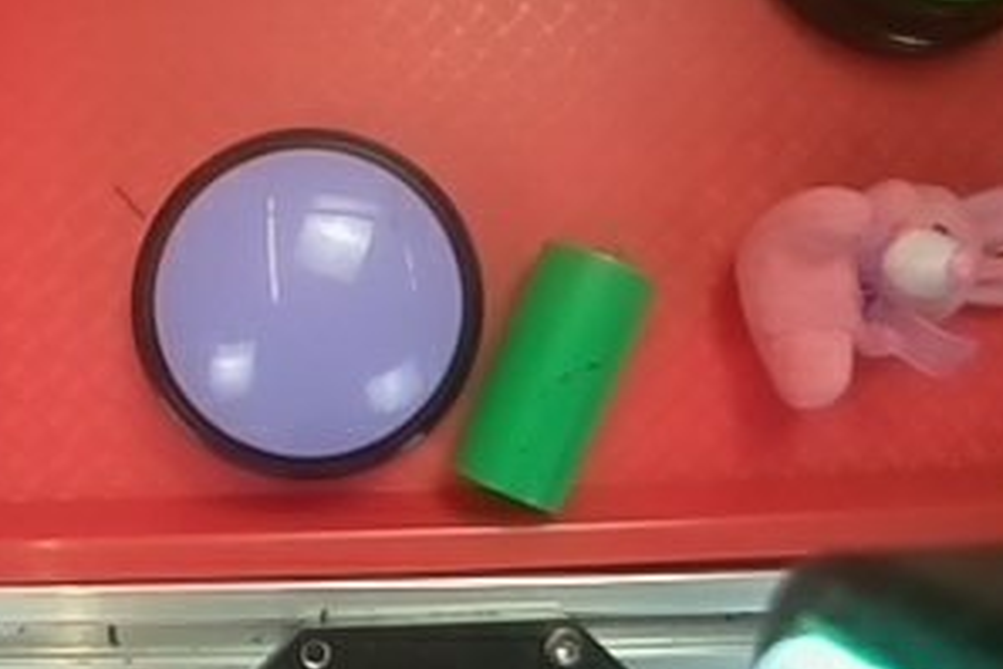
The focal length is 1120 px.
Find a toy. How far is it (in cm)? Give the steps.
Pixel: (849, 268)
Edges: (904, 185), (923, 370)
Apparent size = √((923 − 904)² + (370 − 185)²) = 186 px
Actual size ≈ 4.5 cm
Depth = focal length × actual size ÷ apparent size = 1120 × 4.5 ÷ 186 = 27.1 cm
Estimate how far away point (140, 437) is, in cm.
28.8
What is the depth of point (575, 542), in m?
0.278
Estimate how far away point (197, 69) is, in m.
0.291
